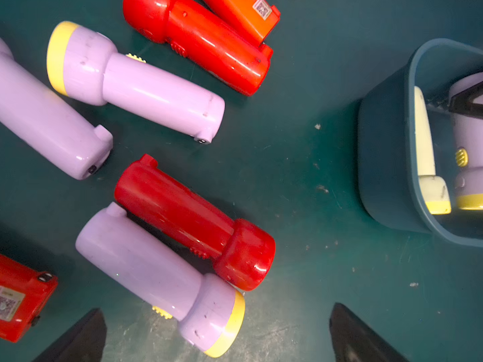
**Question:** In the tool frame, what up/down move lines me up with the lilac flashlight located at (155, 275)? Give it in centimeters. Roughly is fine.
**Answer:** 3cm down

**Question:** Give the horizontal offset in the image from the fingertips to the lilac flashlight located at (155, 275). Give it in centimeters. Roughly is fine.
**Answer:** 4cm left

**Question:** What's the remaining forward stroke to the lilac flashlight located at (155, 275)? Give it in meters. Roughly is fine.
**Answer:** 0.04m

